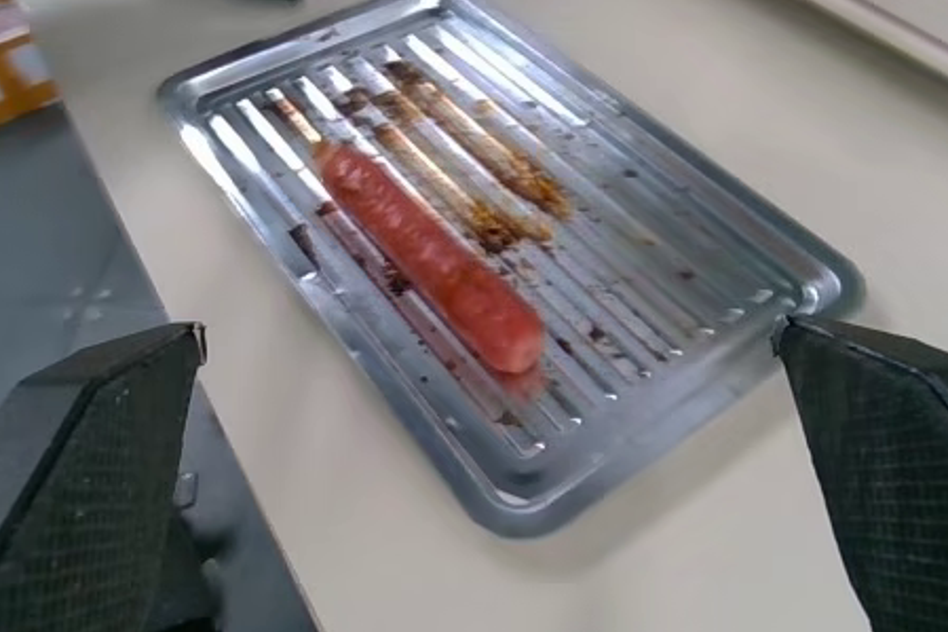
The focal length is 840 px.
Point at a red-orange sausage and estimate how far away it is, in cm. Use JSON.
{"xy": [480, 305], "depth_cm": 24.6}
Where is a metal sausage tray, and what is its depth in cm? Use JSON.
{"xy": [659, 273], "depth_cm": 27.3}
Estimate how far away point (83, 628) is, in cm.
6.9
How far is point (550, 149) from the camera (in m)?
0.314
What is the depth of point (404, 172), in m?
0.307
